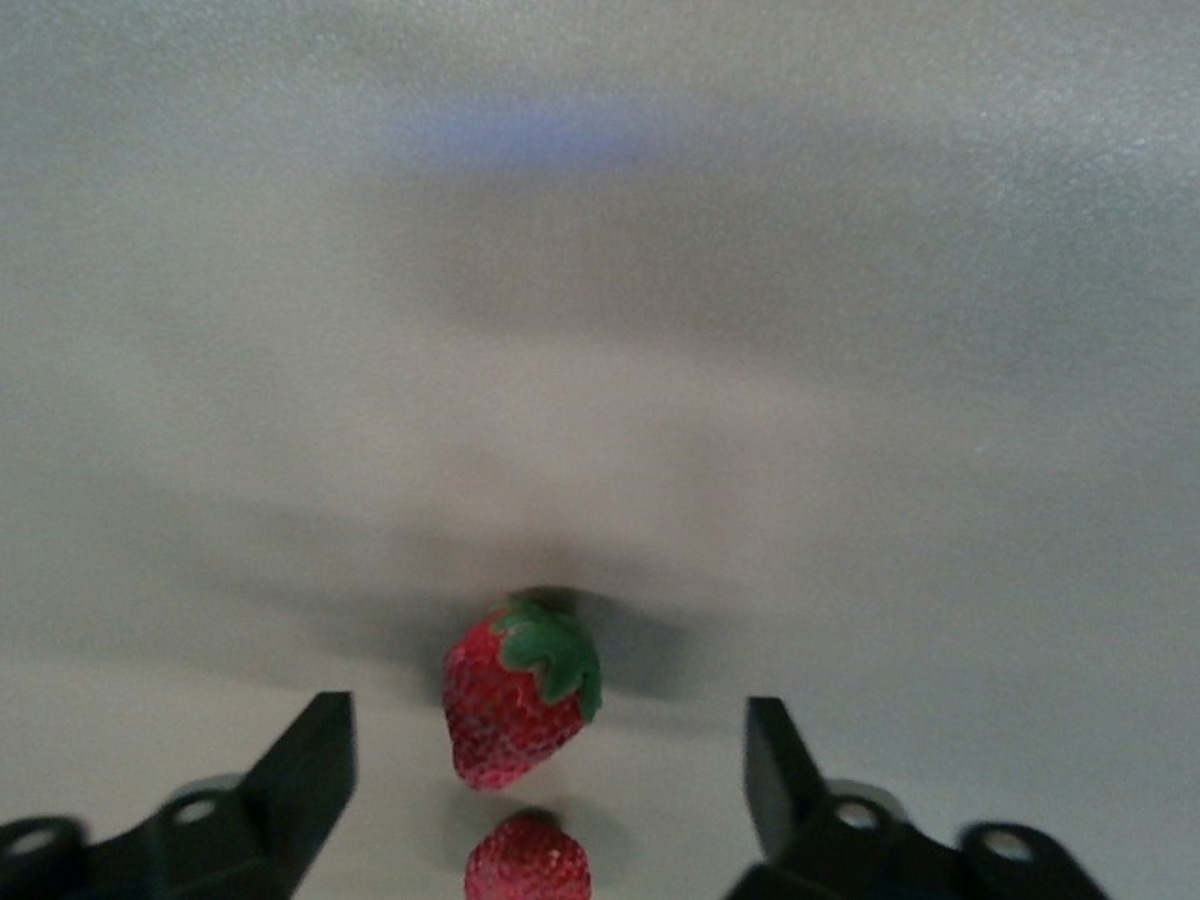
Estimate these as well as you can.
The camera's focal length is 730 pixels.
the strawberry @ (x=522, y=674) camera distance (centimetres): 13.9
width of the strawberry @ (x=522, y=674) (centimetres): 3.4
